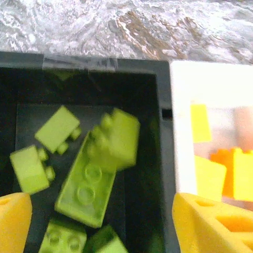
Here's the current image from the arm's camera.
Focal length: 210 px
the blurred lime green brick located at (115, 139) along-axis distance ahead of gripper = 5.1 centimeters
